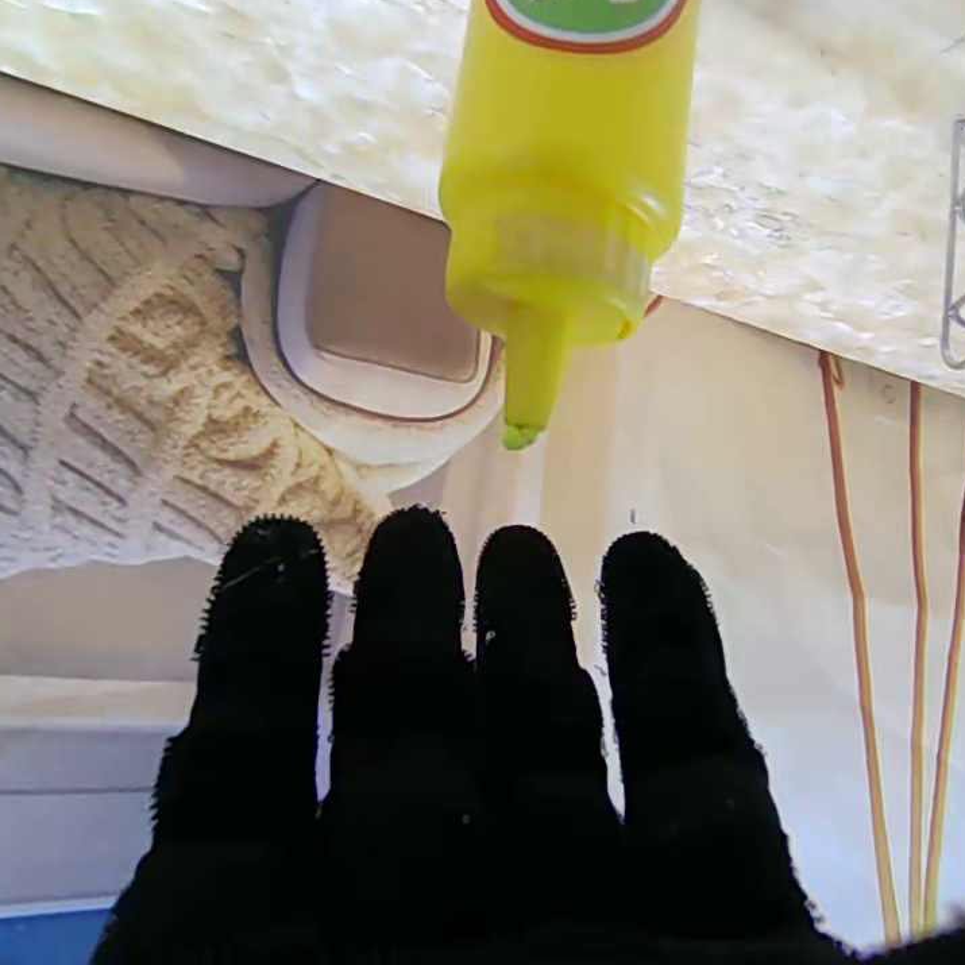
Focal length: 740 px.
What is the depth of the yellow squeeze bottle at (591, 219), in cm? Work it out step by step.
True size ≈ 4.4 cm
Endpoints: (440, 206), (679, 228)
Apparent size = √((679 − 440)² + (228 − 206)²) = 240 px
Depth = focal length × true size / apparent size = 740 × 4.4 / 240 = 13.6 cm
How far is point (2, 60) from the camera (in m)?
0.298
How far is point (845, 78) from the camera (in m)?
0.255
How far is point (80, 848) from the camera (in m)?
0.262
